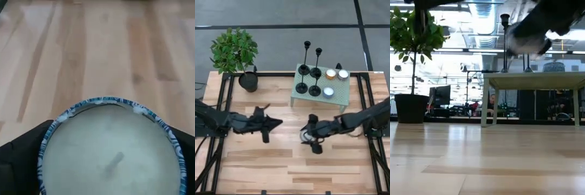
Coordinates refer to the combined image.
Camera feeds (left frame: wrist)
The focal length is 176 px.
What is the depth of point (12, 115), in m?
0.282
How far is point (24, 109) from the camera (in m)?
0.287
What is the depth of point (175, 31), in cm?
37.3
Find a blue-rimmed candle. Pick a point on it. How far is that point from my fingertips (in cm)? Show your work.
Where the fingertips would meet: at (104, 127), depth ≈ 10.9 cm
Blue-rimmed candle: at (111, 146), depth ≈ 7.3 cm
Ahead = object depth - fingertip depth = 7.3 - 10.9 = -3.6 cm
Right of the fingertips ≈ 0.0 cm
Down from the fingertips ≈ 0.2 cm
Straight-line distance = √(ahead² + right² + down²) = √((-3.6)² + 0.0² + 0.2²) = 3.6 cm
